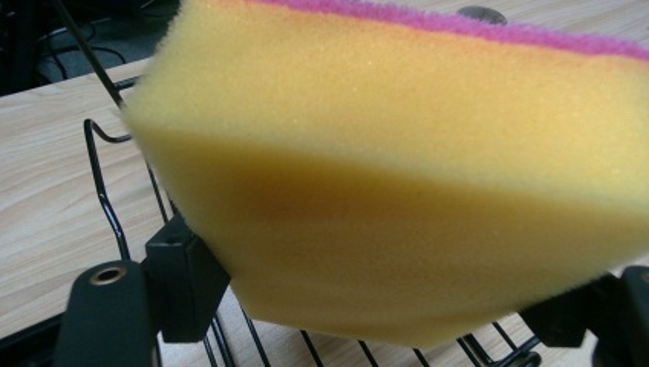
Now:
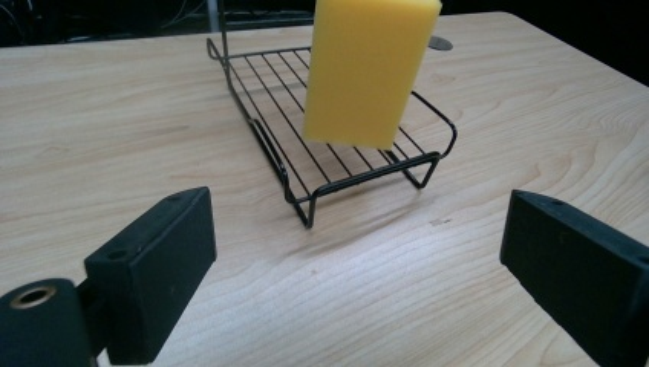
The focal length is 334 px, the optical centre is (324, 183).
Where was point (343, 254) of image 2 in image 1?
out of view
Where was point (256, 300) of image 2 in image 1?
out of view
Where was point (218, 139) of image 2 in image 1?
hidden
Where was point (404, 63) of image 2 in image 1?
[475, 289]
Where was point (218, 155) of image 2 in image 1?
hidden
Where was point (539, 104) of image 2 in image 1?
out of view
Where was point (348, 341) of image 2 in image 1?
out of view
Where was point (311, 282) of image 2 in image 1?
out of view
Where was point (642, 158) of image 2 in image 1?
out of view
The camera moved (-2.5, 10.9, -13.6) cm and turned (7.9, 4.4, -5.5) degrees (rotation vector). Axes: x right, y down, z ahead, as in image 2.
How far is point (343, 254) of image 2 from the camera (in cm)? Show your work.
In image 1: out of view, so can't triangulate
Depth ≈ 23.3 cm
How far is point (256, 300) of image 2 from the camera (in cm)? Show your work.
In image 1: out of view, so can't triangulate
Depth ≈ 20.3 cm
